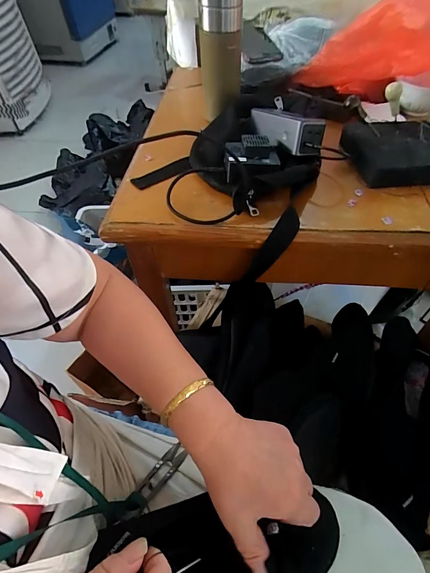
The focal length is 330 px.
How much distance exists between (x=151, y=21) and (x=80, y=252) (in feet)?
6.87

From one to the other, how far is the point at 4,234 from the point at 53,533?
214 mm

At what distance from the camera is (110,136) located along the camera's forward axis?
159.2 centimetres

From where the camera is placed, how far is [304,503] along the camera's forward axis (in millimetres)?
255

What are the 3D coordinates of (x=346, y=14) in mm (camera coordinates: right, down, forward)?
(326, -664, 844)

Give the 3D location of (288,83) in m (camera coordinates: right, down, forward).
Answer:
(0.154, -0.413, 0.701)

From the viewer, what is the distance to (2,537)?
184 mm

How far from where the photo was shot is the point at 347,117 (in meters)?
0.64

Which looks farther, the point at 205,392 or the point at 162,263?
the point at 162,263

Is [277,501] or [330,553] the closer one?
[277,501]

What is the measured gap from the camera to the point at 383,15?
57.4cm

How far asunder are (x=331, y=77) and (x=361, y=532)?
0.76 m

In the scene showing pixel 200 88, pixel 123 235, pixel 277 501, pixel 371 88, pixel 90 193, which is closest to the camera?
pixel 277 501

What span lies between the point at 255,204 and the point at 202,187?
9.1 cm

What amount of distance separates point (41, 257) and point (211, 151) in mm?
363

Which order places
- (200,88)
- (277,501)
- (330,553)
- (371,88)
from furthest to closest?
(200,88) > (371,88) > (330,553) > (277,501)

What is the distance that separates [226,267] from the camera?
19.75 inches

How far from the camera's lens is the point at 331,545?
0.29 meters

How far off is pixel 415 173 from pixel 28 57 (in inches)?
85.88

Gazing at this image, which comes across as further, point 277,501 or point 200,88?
point 200,88

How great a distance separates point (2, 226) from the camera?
9.17 inches

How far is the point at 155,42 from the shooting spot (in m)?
1.92

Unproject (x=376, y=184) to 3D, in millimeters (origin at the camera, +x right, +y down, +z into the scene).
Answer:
(244, -152, 492)
